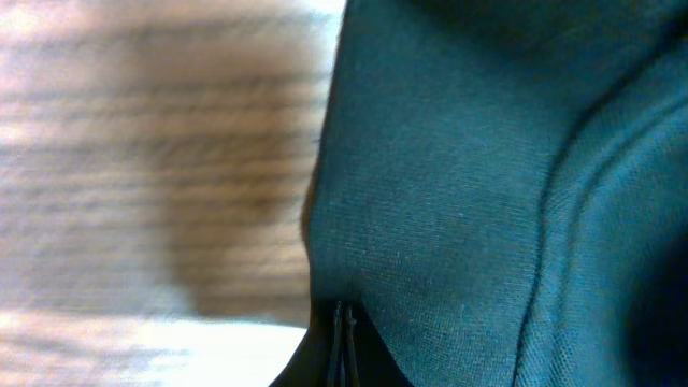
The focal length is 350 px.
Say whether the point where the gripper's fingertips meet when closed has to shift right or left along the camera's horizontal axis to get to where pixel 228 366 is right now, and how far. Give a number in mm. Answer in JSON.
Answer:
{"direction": "left", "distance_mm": 31}

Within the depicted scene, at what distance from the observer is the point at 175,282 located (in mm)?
88

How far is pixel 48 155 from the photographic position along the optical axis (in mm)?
76

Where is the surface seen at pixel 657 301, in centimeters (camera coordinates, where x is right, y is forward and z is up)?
(8.9, 9.8, -3.0)

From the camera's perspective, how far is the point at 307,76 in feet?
0.26

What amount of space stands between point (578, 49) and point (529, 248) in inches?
1.94

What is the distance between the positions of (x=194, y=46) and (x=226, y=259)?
5.0cm

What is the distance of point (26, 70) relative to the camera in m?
0.07

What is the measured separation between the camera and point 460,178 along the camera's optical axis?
0.09 m

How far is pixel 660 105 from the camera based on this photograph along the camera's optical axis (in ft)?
0.27

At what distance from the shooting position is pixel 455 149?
0.09 m

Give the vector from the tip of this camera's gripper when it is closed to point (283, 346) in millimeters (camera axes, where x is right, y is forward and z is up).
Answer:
(-16, 2, -9)

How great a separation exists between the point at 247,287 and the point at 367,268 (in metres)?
0.03

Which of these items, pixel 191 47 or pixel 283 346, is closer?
pixel 191 47

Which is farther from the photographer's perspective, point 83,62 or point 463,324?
point 463,324

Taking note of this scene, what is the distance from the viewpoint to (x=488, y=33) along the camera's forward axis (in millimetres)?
77

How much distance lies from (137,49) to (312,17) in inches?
1.48

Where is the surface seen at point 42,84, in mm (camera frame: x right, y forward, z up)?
(-63, 72, 23)

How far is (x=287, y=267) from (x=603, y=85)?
0.293 ft

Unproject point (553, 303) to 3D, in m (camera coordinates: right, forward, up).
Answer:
(0.057, 0.095, -0.030)

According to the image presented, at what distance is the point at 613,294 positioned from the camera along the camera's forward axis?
97mm

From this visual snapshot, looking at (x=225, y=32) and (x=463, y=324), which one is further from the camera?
(x=463, y=324)

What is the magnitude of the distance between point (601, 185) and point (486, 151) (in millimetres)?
32

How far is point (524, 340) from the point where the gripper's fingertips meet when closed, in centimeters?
5.1
